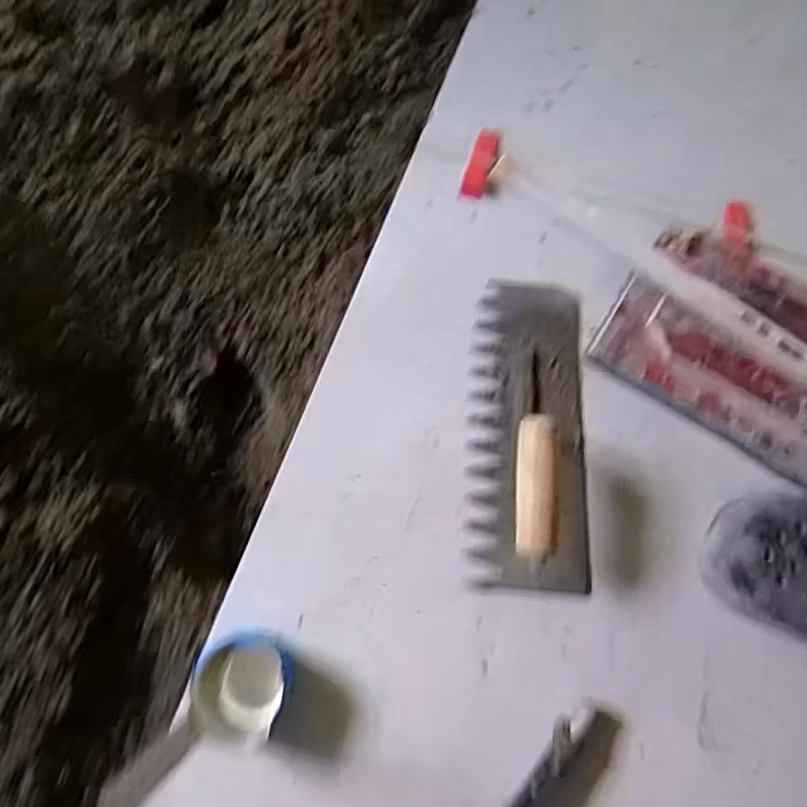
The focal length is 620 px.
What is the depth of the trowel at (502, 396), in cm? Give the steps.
Opposite edges: (514, 280), (528, 591)
Actual size ≈ 26.9 cm
Size in the image = √((528 - 514)² + (591 - 280)²) = 311 px
Depth = focal length × actual size / size in the image = 620 × 26.9 / 311 = 53.6 cm
